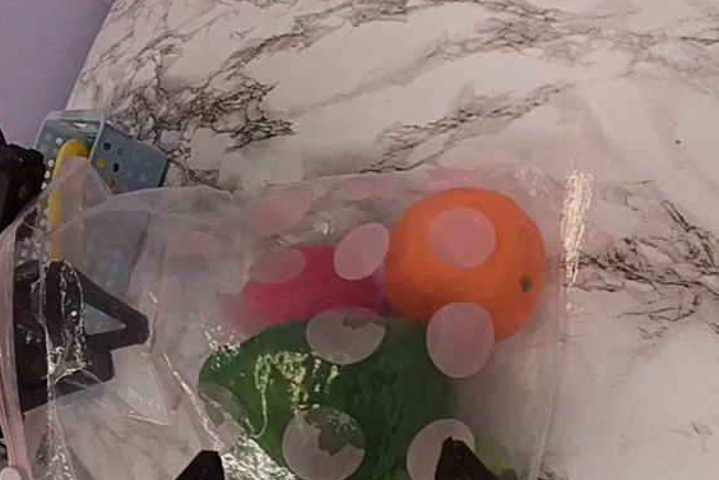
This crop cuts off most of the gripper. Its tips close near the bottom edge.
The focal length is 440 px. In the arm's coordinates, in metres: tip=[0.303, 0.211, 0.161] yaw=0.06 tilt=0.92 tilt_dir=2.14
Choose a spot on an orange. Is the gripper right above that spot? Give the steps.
Orange: at (465, 245)
Going straight down, the gripper lands at: (402, 445)
Error right in the picture ~ 0.020 m
Error up in the picture ~ 0.069 m
Picture right, in the arm's axes = (cos(yaw), sin(yaw)) = (cos(0.06), sin(0.06)) = (0.998, 0.060)
Picture up, in the arm's axes = (-sin(yaw), cos(yaw)) = (-0.060, 0.998)
Move = error right * picture right + error up * picture up = 0.020 * (0.998, 0.060) + 0.069 * (-0.060, 0.998) = (0.016, 0.070) m
Target = tip + move = (0.303, 0.211) + (0.016, 0.070) = (0.319, 0.281) m
Distance to move = sqrt(0.016**2 + 0.070**2) = 0.072 m
Lined up (within 0.02 m)? 0.072 >= 0.02, so no
